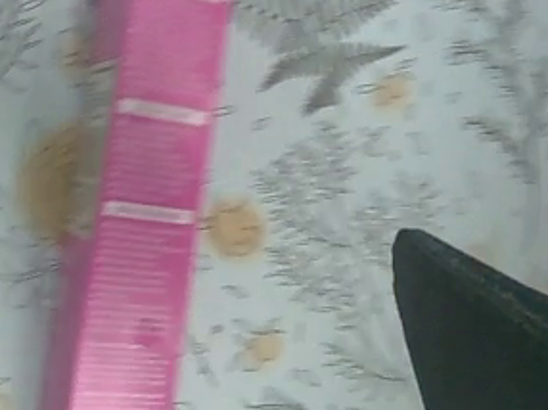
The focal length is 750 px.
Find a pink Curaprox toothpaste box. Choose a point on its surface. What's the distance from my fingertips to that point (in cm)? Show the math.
Where the fingertips would meet: at (173, 247), depth: about 14.9 cm
Pink Curaprox toothpaste box: at (163, 6), depth: about 22.3 cm
Ahead = object depth - fingertip depth = 22.3 - 14.9 = 7.4 cm
Right of the fingertips: about -0.4 cm
Down from the fingertips: about -6.2 cm
Distance = sqrt(ahead^2 + right^2 + down^2) = sqrt(7.4^2 + (-0.4)^2 + (-6.2)^2) = 9.7 cm
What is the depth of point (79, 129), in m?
0.251
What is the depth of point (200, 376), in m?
0.267
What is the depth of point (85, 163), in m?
0.235
